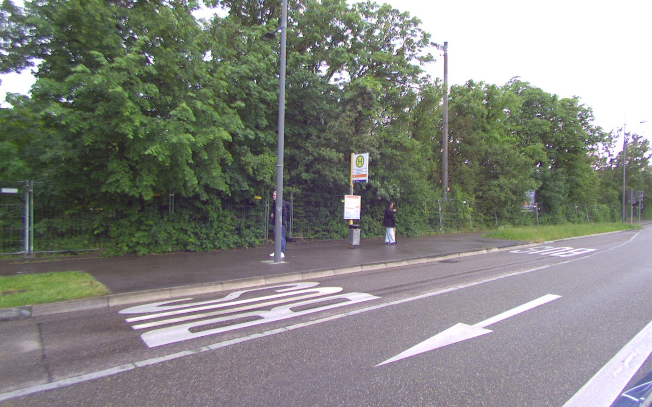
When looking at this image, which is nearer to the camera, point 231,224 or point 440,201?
point 231,224

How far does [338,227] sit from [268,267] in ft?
26.1

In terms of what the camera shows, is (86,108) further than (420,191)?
No

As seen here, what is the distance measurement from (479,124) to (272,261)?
82.1ft

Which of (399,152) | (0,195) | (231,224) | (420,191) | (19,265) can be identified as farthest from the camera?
(420,191)

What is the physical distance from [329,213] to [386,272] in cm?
706

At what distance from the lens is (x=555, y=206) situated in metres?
32.9

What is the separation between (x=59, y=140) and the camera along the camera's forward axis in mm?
9989

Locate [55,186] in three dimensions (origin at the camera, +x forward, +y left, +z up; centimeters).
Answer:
(978, 693, 42)

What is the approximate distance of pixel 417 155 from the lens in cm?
1794

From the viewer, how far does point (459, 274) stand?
9.33 metres

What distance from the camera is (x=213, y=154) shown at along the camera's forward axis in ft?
38.0

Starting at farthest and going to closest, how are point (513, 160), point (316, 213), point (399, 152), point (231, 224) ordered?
1. point (513, 160)
2. point (399, 152)
3. point (316, 213)
4. point (231, 224)

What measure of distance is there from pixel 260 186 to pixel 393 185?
763 centimetres

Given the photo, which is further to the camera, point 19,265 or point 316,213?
point 316,213

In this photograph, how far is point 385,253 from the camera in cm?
1197

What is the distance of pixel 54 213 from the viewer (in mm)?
12182

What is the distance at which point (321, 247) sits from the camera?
13602 millimetres

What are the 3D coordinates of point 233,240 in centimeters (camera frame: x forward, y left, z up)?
(1311, 320, -123)

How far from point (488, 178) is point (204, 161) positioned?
73.3 feet

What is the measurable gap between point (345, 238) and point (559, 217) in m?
25.0

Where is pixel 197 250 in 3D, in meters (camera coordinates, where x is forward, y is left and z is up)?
(12.06, 4.10, -1.44)

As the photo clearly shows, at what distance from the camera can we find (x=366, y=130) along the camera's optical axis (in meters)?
16.4
